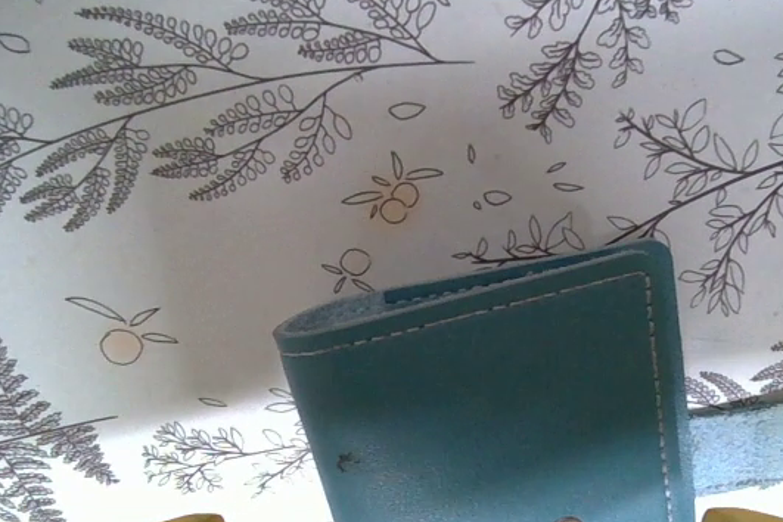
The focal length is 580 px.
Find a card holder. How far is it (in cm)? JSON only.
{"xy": [493, 415], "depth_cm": 10.2}
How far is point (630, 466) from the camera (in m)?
0.110
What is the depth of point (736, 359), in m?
0.125
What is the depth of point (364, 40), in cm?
10.4
